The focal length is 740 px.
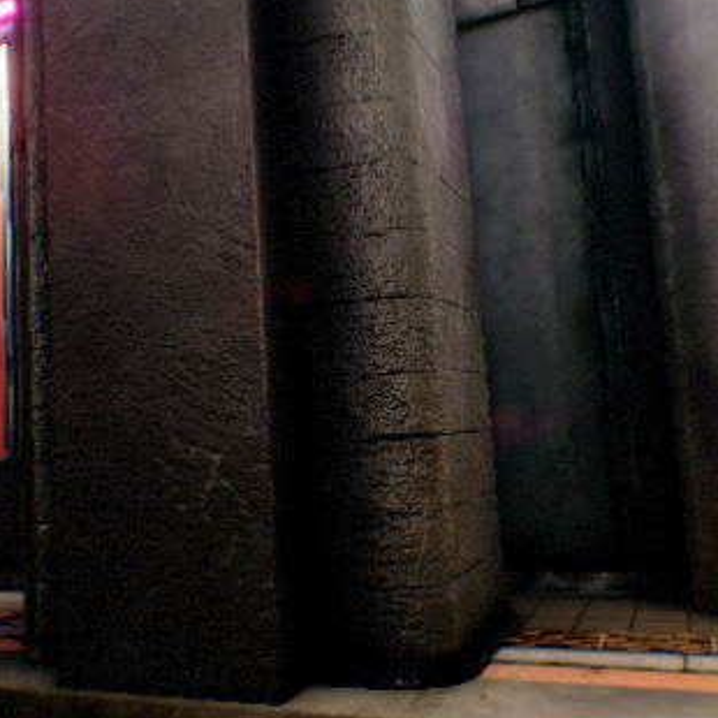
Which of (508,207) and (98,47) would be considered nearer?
(98,47)

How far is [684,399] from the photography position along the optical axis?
4.94m

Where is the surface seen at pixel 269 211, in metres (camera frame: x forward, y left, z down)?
(4.26, 0.50, -0.85)

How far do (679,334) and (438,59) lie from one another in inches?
97.4

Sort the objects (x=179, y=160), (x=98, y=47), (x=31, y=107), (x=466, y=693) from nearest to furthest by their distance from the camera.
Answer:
1. (x=466, y=693)
2. (x=179, y=160)
3. (x=98, y=47)
4. (x=31, y=107)

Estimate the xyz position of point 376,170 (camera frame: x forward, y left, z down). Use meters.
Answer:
(4.28, -0.11, -1.10)

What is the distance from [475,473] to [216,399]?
1715 mm

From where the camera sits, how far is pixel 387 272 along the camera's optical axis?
4.21 m

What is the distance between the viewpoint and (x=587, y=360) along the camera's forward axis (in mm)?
5940

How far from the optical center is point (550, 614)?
509 cm

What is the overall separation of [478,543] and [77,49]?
13.1 feet

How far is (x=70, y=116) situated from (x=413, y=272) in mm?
2421

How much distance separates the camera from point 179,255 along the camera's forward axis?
4309mm

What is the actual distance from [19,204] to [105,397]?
7.59 feet

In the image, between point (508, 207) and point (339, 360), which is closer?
point (339, 360)

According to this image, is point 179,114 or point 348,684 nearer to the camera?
point 348,684

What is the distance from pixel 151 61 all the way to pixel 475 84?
10.1 ft

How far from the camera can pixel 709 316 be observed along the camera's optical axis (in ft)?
15.7

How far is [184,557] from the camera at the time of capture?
417 cm

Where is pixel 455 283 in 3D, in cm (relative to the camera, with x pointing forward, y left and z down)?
(473, -62, -49)

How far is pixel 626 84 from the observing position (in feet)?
18.3

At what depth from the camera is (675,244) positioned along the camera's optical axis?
4975 millimetres

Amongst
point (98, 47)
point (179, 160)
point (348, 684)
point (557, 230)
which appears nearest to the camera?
point (348, 684)
